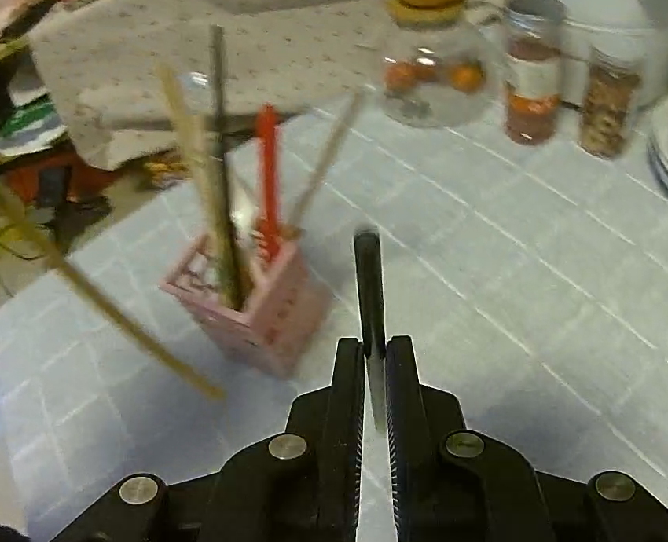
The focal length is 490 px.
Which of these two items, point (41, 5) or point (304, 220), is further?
point (41, 5)

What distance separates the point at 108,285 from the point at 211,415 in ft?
0.641

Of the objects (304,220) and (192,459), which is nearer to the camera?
(192,459)

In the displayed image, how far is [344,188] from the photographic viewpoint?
0.472 m

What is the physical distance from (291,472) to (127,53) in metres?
0.794

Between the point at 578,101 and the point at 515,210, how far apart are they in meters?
0.168

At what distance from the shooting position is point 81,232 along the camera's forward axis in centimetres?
93.1

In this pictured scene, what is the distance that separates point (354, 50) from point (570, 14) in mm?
387

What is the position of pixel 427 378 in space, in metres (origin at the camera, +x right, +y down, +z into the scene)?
(0.067, 0.079, 0.342)

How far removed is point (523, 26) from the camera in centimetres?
36.2

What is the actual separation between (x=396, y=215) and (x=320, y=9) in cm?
41.4

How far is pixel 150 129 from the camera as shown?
2.565 feet

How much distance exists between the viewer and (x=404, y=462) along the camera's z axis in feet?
0.257

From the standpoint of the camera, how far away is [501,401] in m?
0.319

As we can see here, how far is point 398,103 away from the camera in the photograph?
0.535m

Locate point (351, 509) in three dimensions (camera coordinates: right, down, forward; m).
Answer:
(0.002, 0.039, 0.072)

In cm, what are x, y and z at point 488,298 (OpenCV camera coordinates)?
(12.1, 2.3, 36.9)

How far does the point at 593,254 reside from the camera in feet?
1.201

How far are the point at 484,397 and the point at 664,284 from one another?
182mm

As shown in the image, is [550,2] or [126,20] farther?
[126,20]

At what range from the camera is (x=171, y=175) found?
78.3 centimetres

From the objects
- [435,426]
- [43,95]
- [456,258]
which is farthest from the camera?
[43,95]

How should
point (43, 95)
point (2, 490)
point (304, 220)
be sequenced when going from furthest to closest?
point (43, 95) → point (2, 490) → point (304, 220)
